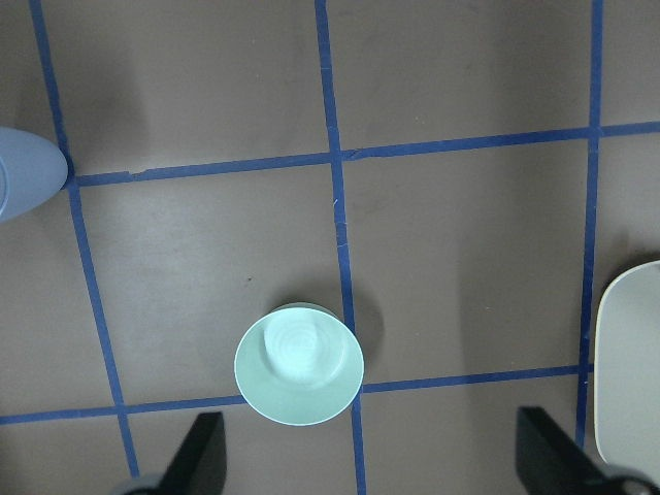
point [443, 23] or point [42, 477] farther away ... point [42, 477]
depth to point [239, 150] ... 435 mm
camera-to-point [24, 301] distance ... 468 mm
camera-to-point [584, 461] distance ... 113 mm
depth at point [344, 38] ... 413 mm
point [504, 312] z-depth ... 476 mm
